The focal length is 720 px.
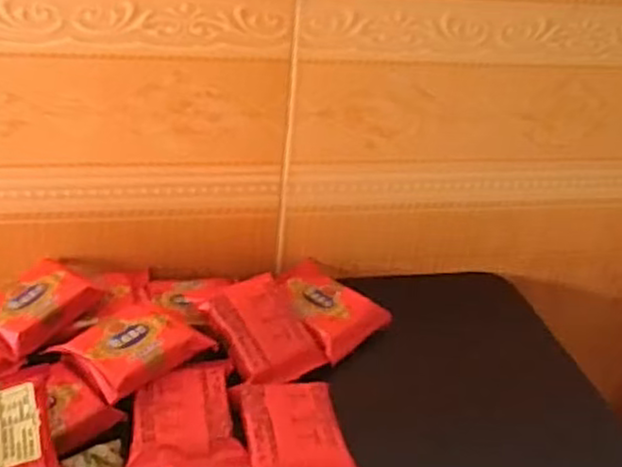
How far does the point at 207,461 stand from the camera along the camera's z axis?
1.385 feet

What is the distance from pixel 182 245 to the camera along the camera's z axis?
1.876 ft

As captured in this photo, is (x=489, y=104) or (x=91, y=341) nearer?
(x=91, y=341)

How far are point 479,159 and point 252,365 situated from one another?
0.250 metres

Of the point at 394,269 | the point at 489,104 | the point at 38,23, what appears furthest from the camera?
the point at 394,269

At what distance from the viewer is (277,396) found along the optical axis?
1.496 feet

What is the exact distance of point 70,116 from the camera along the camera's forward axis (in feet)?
1.633

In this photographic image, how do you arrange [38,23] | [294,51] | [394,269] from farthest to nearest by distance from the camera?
[394,269] > [294,51] > [38,23]

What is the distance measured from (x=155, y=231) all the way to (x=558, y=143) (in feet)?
1.088

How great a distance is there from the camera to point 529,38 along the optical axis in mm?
537

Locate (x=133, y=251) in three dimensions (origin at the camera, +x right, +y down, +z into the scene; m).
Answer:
(-0.139, 0.014, 0.566)

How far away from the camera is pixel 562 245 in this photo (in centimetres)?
65.0

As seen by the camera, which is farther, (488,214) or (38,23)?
(488,214)

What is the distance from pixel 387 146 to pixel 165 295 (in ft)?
0.664

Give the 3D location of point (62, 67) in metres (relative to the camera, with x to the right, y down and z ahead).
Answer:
(-0.165, -0.110, 0.478)

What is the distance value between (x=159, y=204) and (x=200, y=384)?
0.153m

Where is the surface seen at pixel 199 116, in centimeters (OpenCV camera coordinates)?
(-8.0, -8.4, 51.6)

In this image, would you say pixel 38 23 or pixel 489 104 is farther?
pixel 489 104

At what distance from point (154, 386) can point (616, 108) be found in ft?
1.367

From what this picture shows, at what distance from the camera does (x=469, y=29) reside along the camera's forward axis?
1.716 feet

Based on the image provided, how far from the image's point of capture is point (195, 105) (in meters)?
0.512

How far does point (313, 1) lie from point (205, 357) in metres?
0.252

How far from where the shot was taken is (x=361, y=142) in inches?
21.79
